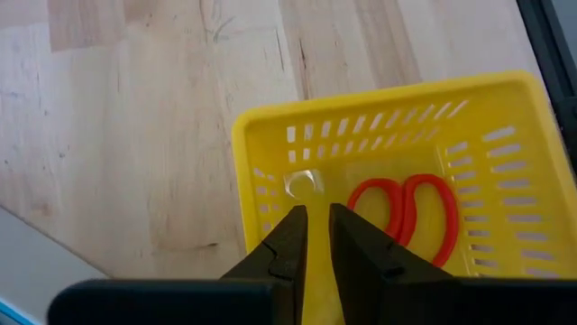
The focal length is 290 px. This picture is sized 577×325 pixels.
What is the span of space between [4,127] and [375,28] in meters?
0.217

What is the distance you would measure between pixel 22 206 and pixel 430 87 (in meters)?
0.197

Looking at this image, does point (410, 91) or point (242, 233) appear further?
point (242, 233)

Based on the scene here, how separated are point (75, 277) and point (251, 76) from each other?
0.131 m

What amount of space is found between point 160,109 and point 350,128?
0.104 meters

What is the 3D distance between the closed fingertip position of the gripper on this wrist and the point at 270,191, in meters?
0.027

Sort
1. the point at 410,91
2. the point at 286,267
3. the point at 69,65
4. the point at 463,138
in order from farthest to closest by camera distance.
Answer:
1. the point at 69,65
2. the point at 463,138
3. the point at 410,91
4. the point at 286,267

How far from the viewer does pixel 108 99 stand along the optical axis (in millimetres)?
162

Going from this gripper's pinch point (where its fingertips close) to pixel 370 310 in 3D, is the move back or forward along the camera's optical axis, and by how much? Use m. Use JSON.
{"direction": "back", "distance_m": 0.043}

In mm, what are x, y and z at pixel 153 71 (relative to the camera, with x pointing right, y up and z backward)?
(-79, 54, -167)

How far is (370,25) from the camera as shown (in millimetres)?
172

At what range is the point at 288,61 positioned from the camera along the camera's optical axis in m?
0.169

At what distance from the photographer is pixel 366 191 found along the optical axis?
0.149 m

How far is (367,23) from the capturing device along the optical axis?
17.3cm

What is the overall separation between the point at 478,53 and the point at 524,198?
0.323ft

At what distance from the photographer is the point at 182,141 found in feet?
0.496

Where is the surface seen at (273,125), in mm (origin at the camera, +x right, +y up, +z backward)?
(-6, 14, -107)

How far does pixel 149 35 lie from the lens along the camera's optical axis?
0.171 metres

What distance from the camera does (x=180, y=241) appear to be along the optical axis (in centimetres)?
13.8

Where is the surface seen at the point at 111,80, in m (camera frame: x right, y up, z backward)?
(-0.103, 0.048, -0.165)

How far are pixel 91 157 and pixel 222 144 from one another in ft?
0.238

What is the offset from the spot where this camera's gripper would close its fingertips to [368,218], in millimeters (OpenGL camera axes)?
(29, -8, -38)

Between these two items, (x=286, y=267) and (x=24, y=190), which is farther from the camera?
(x=24, y=190)

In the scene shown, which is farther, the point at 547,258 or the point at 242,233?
the point at 242,233

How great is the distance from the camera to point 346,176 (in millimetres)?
149

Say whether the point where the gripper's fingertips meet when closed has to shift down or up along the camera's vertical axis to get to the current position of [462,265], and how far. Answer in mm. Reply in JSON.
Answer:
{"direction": "down", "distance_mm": 31}

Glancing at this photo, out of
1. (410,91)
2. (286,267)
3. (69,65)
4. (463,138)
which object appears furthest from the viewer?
(69,65)
